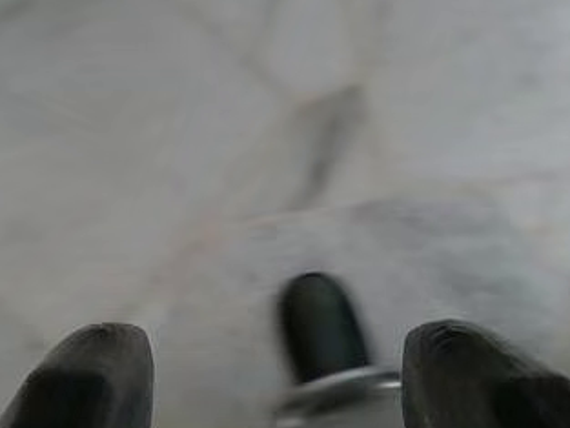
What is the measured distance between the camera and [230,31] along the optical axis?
0.706 m

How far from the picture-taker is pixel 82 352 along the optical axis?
0.081 meters

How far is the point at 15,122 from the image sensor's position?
75.5cm

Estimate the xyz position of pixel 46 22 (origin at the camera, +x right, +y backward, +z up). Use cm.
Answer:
(-25.0, -77.3, 19.9)

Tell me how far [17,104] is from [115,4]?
0.145 metres

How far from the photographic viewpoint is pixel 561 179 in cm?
65.2

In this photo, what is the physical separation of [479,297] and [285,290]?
16.8cm

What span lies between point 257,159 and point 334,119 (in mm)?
76

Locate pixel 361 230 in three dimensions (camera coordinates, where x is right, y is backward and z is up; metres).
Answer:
(0.067, -0.657, -0.016)

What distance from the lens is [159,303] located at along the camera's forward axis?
2.172ft

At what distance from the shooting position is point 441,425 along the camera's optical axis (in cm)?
8.8

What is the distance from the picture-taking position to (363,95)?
26.47 inches

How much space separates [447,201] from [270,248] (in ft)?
0.522

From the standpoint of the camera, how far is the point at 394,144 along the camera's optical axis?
2.180 feet

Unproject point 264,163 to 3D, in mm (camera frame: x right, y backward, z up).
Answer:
(-19, -672, 45)

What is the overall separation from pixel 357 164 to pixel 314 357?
177 millimetres

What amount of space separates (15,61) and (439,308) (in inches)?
19.65

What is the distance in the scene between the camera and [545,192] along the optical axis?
0.652 m
